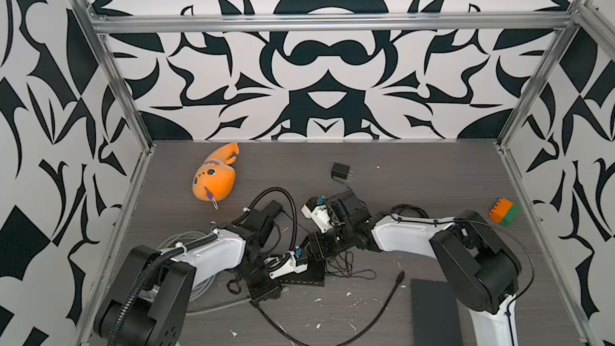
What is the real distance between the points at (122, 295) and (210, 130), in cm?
84.6
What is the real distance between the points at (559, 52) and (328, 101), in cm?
63.9
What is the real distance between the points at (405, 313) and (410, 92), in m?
0.643
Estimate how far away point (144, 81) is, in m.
1.113
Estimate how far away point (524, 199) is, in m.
1.157
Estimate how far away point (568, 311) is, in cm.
89.6
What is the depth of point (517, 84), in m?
1.134
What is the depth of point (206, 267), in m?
0.569
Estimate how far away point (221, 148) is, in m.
1.161
